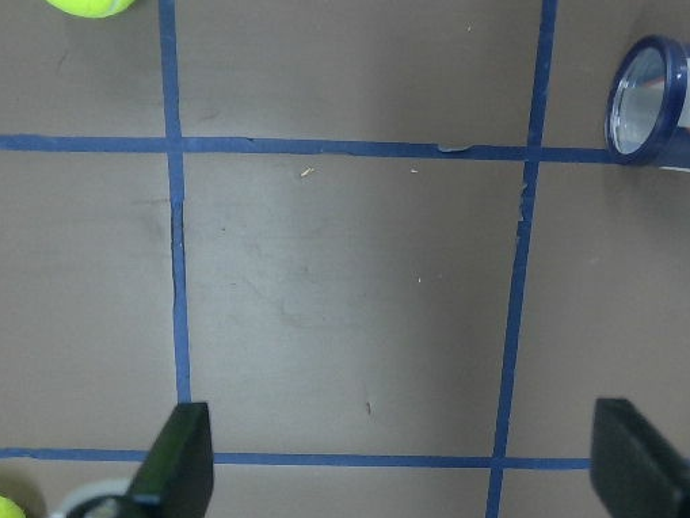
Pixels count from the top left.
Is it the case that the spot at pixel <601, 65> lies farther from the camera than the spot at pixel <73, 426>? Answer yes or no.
No
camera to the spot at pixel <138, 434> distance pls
479mm
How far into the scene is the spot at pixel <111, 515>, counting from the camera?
99mm
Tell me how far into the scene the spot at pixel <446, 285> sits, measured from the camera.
448mm
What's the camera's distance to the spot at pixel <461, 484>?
494mm
